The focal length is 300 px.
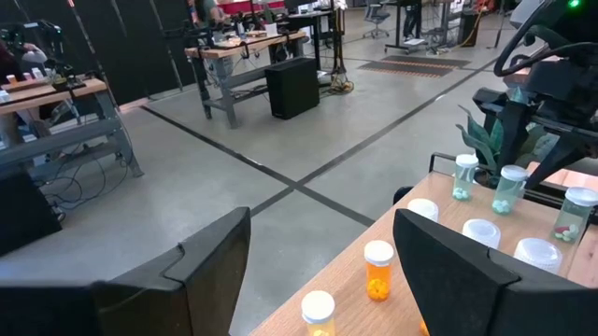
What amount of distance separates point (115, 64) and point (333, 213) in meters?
3.930

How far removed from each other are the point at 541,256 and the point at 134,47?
16.688 ft

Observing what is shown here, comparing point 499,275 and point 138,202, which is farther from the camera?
point 138,202

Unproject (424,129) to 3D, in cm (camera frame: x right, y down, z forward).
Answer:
(119.4, -39.9, 291.3)

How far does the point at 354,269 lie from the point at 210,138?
3.184 m

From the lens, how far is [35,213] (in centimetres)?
204.5

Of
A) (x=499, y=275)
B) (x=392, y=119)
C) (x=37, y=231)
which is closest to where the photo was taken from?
(x=499, y=275)

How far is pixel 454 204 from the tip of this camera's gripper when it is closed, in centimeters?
36.9

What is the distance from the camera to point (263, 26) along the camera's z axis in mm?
3731

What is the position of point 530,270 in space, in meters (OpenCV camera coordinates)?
(0.050, 0.022, 0.065)

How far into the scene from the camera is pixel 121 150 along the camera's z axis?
261.9 cm

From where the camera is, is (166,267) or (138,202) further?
(138,202)

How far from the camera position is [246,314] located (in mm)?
1430

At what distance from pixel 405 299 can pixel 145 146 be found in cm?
353.4

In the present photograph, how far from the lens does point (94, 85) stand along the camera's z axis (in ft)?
7.318

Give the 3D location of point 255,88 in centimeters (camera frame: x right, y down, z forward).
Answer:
(-60.2, -109.5, 401.9)

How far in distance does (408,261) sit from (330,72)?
15.395ft

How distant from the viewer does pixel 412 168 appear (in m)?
2.343

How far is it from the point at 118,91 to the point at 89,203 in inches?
99.33

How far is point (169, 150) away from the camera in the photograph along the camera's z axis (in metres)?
3.151

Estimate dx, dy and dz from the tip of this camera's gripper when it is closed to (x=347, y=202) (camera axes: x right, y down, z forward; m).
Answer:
(0.308, 0.198, 1.983)

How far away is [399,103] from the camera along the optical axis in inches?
140.80

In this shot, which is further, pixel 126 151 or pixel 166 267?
pixel 126 151

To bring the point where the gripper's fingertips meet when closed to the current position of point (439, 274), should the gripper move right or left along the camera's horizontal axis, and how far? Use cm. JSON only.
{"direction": "right", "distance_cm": 2.7}

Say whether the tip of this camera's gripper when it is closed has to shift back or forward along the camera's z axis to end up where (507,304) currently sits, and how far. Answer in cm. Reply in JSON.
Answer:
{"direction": "back", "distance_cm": 5.1}

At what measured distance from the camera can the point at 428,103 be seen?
346.6cm

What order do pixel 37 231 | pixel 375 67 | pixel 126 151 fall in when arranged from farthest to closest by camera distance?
pixel 375 67
pixel 126 151
pixel 37 231
